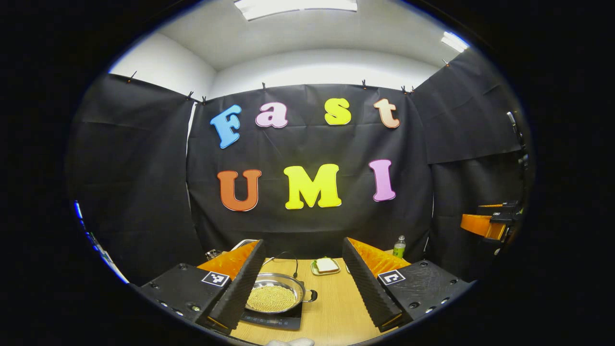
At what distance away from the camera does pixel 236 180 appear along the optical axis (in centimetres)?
92.1

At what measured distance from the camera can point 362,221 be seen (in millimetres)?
889

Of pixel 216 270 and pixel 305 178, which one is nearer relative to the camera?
pixel 216 270

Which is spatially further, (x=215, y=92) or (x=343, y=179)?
(x=215, y=92)

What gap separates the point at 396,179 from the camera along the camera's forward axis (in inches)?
35.38

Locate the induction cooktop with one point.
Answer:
(274, 319)

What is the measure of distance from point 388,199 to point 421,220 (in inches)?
13.15

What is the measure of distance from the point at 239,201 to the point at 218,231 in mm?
306

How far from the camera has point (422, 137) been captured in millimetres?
891

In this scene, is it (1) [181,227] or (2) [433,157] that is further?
(2) [433,157]

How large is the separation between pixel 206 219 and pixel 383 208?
1199 mm

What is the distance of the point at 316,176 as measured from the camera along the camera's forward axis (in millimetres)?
941

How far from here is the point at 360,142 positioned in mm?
950

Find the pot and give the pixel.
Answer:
(274, 294)

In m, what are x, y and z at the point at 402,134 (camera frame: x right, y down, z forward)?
(0.700, -0.335, 0.916)

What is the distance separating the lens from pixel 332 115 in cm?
97.4

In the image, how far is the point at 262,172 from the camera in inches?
36.90

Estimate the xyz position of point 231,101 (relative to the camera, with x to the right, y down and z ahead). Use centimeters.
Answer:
(-57.5, -65.1, 96.1)

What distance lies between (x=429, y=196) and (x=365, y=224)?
52.7 cm
